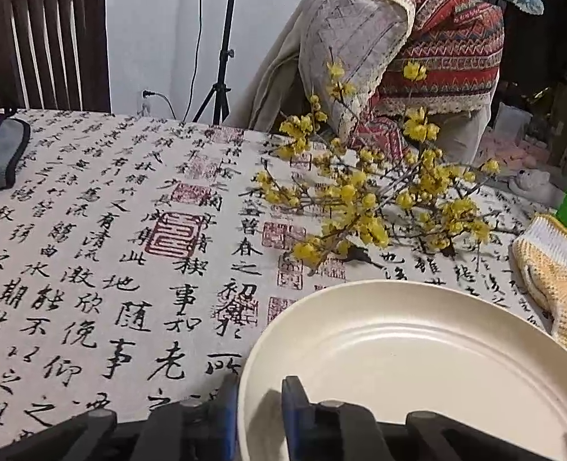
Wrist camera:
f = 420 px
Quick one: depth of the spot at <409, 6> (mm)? 713
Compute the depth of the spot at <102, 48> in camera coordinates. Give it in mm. 855
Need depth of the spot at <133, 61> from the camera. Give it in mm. 1233
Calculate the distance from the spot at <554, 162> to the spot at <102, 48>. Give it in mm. 3803
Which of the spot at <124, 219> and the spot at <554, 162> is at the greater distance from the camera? spot at <554, 162>
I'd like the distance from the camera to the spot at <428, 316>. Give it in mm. 222
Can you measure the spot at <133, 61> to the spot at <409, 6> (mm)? 898
